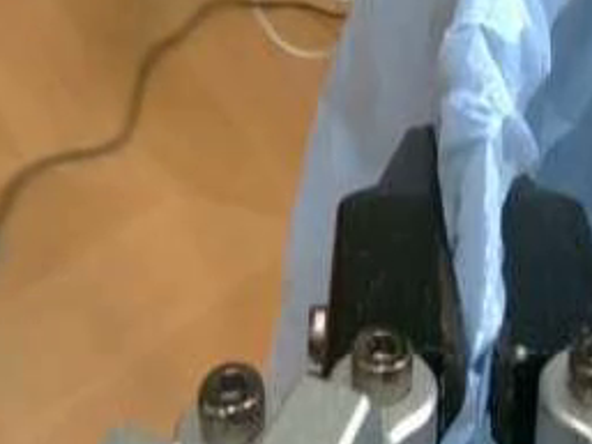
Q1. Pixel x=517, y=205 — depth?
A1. 10.4cm

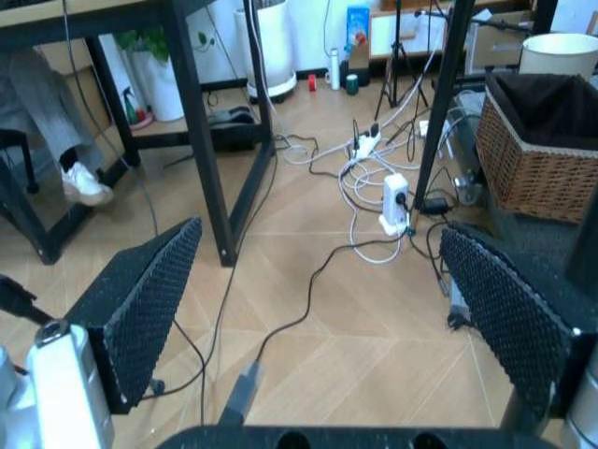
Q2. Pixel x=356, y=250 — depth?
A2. 113.4cm

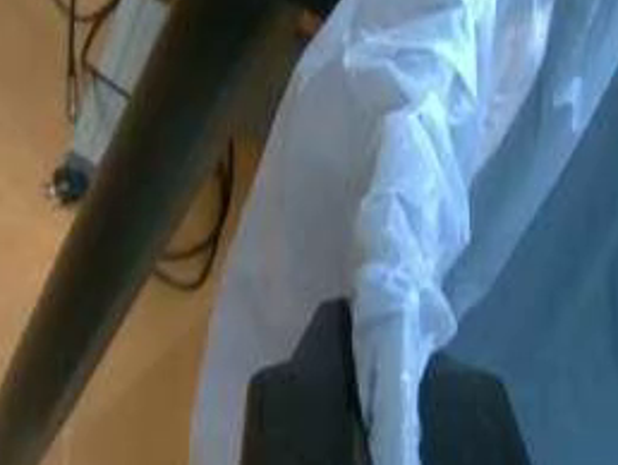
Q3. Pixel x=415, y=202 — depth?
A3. 11.8cm

